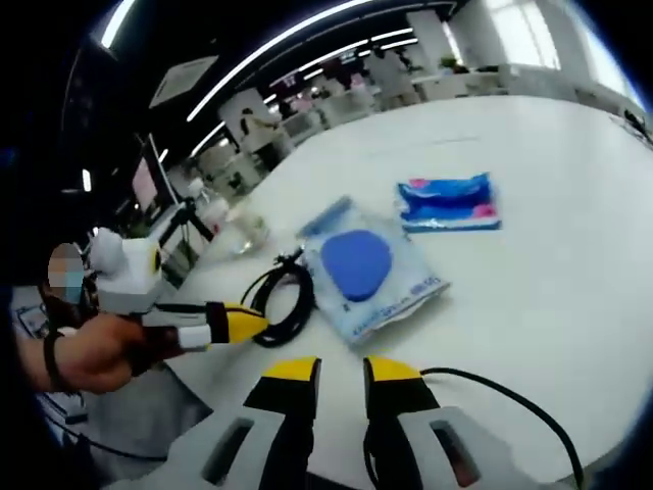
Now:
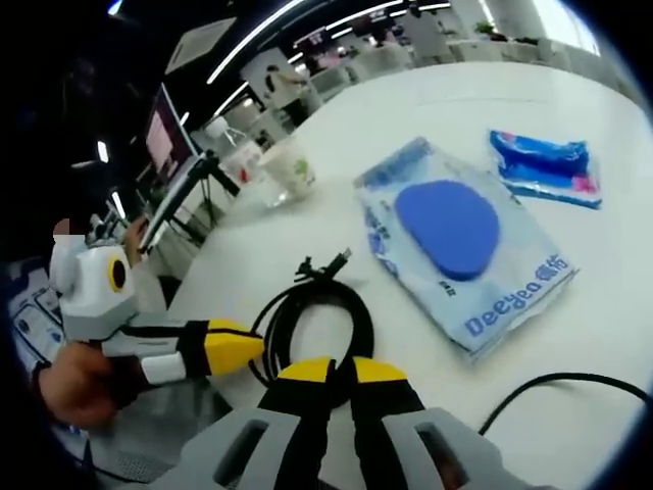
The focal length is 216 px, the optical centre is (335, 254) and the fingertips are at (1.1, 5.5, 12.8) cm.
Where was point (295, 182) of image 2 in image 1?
[255, 234]
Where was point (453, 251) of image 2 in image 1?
[353, 281]
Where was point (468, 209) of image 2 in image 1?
[369, 251]
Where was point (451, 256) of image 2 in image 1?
[351, 285]
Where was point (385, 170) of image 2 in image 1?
[316, 225]
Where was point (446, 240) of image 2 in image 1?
[348, 274]
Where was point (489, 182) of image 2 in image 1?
[391, 227]
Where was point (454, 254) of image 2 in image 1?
[353, 284]
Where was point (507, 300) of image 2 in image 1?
[381, 311]
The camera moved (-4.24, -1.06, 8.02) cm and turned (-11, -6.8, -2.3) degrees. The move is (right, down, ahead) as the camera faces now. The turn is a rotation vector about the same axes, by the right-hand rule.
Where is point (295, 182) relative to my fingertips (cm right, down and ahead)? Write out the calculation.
Match in image 1: (255, 234)
Lens distortion: too large to triangulate
Depth by eye ≈ 28.6 cm
Right of the camera ≈ -5.7 cm
Down from the camera ≈ -10.2 cm
From the fingertips = (right, down, depth) − fingertips = (-5.7, -10.2, 28.6) − (1.1, 5.5, 12.8) = (-6.8, -15.7, 15.8) cm
Would closing now pinch that exact spot? no
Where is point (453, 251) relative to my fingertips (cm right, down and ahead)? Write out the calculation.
Match in image 1: (353, 281)
Lens distortion: too large to triangulate
Depth by eye ≈ 14.0 cm
Right of the camera ≈ 8.5 cm
Down from the camera ≈ -0.2 cm
From the fingertips = (right, down, depth) − fingertips = (8.5, -0.2, 14.0) − (1.1, 5.5, 12.8) = (7.4, -5.7, 1.2) cm
Would closing now pinch that exact spot? no
